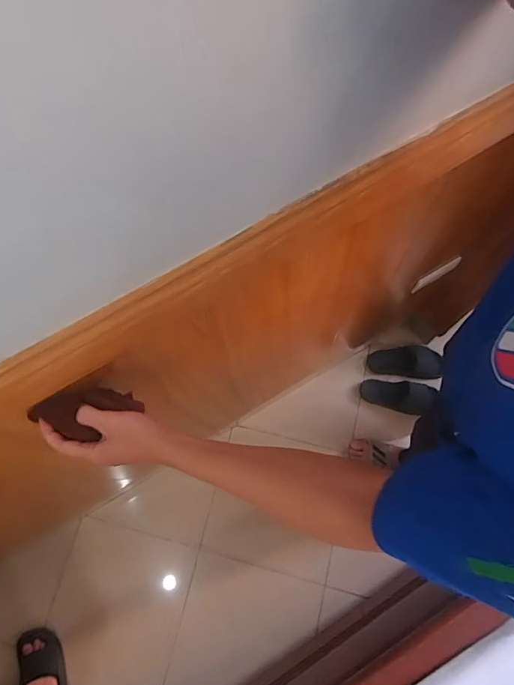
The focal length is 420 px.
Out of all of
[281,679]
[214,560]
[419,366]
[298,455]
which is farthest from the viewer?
[419,366]

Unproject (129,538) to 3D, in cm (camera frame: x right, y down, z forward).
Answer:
(-47.3, 72.9, 157.0)

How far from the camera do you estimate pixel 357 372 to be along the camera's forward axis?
1458 mm

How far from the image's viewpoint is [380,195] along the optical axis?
0.487m

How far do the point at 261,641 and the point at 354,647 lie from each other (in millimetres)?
313

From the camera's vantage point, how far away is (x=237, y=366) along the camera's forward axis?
2.649 ft

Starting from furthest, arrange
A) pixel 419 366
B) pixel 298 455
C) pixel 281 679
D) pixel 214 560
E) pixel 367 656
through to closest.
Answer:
pixel 419 366 > pixel 214 560 > pixel 281 679 > pixel 367 656 > pixel 298 455

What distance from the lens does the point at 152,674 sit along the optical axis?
1207mm

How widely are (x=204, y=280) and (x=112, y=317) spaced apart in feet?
0.327

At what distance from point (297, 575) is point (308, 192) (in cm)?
119.9

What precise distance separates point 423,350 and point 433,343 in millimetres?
48

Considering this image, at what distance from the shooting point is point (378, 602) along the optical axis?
113.5 centimetres

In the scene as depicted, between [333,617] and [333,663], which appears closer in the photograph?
[333,663]

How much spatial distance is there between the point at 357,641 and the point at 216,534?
48.1 cm

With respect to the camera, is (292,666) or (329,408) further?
(329,408)

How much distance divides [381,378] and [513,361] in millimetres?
1212

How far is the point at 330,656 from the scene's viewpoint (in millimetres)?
1013

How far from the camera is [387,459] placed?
4.255ft

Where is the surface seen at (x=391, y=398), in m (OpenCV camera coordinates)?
(0.433, 0.179, 1.350)

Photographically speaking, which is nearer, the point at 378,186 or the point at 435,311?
the point at 378,186

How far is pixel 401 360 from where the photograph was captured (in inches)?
55.97

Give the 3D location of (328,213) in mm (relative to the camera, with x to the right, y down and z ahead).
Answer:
(79, -142, 463)

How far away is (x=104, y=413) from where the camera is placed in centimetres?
47.1
